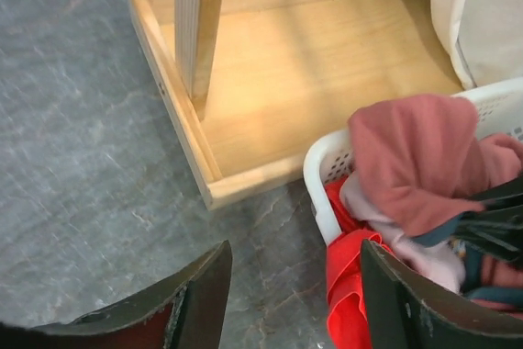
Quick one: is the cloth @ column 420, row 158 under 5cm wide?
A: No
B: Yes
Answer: A
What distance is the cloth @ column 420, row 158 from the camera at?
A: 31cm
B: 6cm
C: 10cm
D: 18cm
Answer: A
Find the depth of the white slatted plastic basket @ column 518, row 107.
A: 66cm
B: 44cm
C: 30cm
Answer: B
